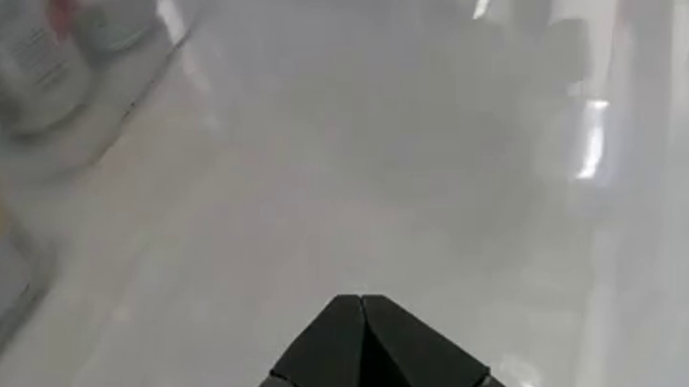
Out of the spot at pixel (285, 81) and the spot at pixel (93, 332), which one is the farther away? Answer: The spot at pixel (285, 81).
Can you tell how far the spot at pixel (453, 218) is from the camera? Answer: Around 0.22 metres.
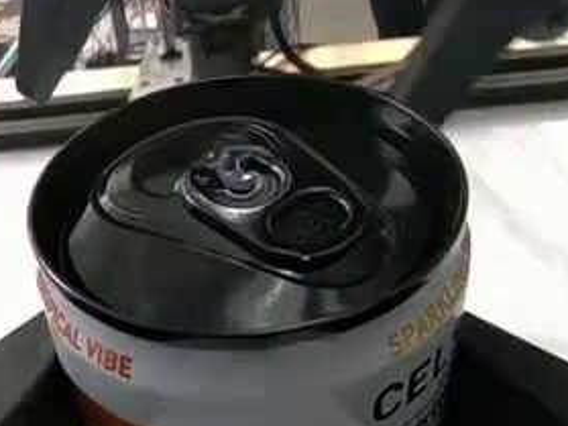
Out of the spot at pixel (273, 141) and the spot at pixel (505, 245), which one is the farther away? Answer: The spot at pixel (505, 245).
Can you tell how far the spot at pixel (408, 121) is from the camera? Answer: Around 0.09 metres.
